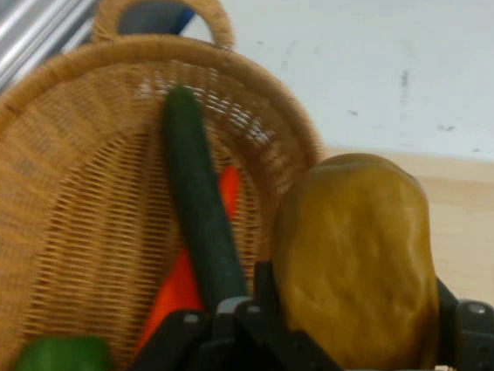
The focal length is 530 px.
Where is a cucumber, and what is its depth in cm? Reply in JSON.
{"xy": [205, 226], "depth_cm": 37.4}
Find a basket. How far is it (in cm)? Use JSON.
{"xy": [77, 241], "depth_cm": 41.7}
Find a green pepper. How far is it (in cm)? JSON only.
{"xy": [58, 370], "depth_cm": 32.5}
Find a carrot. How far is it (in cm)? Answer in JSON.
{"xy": [178, 293], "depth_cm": 37.9}
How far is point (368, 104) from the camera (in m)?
0.495
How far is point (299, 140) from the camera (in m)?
0.398
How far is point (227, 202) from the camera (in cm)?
41.3
